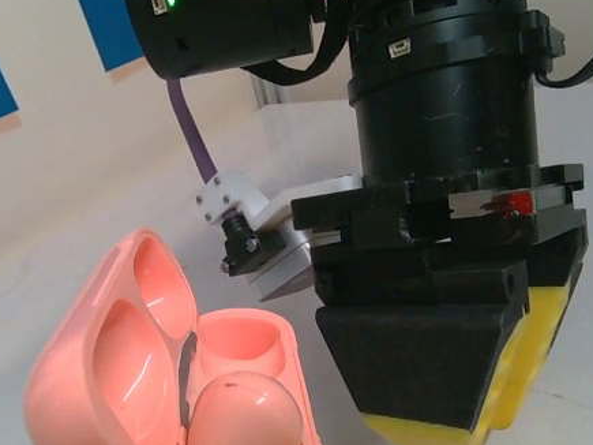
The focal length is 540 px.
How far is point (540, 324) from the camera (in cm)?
19.3
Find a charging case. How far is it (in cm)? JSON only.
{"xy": [101, 399], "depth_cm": 5.8}
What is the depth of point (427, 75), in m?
0.160
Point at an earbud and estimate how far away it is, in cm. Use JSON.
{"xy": [244, 440], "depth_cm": 6.9}
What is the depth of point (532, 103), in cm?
16.7
